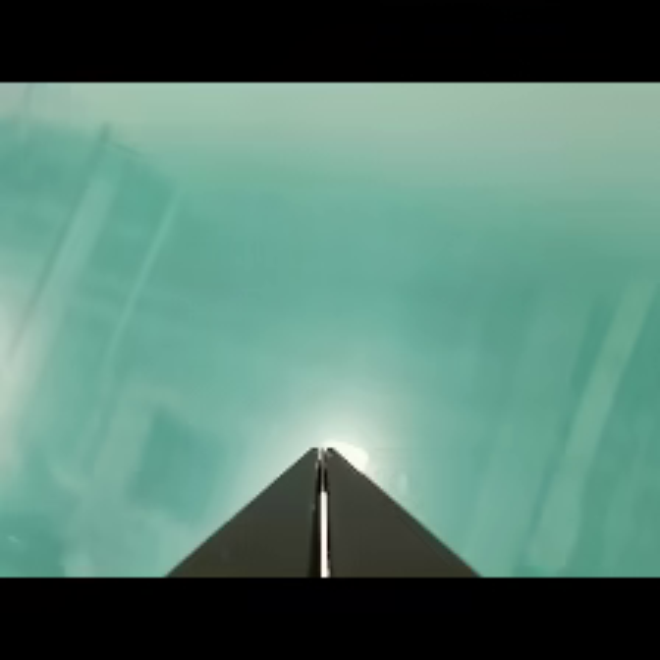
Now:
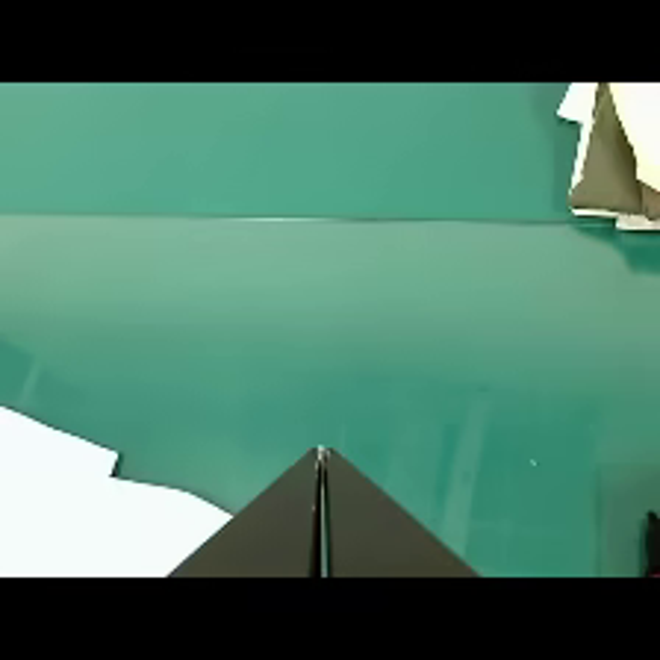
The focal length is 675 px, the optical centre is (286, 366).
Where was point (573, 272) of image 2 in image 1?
out of view
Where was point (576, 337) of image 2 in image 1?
out of view
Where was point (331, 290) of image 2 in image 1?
[541, 119]
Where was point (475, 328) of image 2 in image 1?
out of view
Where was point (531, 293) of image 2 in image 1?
out of view
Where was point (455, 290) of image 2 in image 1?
out of view
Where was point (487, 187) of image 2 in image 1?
out of view
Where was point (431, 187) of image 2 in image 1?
out of view
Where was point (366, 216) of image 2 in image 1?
out of view
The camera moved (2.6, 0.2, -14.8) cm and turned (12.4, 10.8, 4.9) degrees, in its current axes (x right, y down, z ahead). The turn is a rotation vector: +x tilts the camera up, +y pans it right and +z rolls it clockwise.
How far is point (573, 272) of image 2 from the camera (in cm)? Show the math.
Same point in image 1: out of view, so can't triangulate
Depth: about 62.2 cm
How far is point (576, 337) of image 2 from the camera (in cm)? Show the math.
Same point in image 1: out of view, so can't triangulate
Depth: about 59.7 cm
